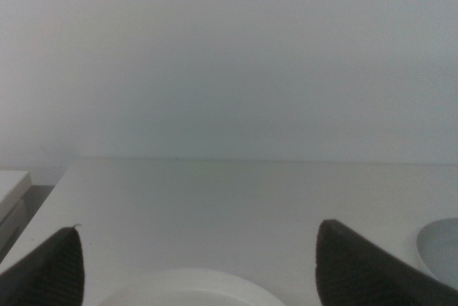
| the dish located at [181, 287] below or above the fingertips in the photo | Below. |
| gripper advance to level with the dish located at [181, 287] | 20 cm. |
